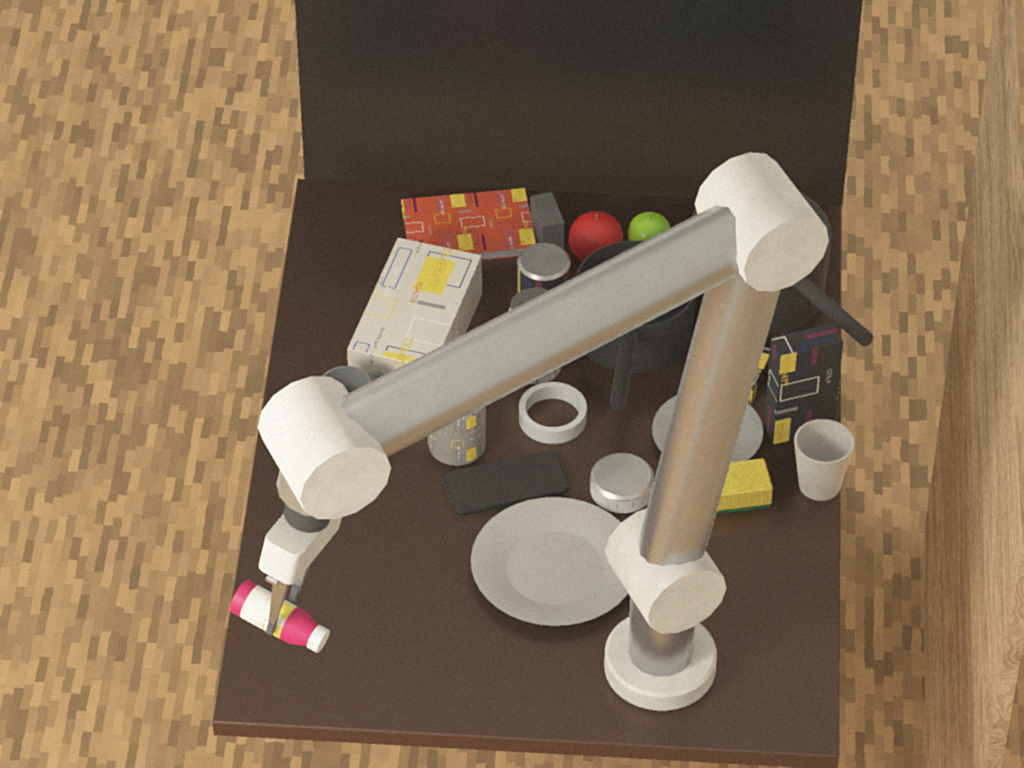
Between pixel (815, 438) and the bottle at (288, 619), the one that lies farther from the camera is pixel (815, 438).
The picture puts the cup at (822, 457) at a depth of 4.8 m.
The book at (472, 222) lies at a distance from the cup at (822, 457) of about 0.7 m.
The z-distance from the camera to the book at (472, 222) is 5.2 m.
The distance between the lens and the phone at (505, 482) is 4.8 m.
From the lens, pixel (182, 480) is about 5.8 m away.
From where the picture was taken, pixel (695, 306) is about 5.1 m away.
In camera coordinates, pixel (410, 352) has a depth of 4.9 m.
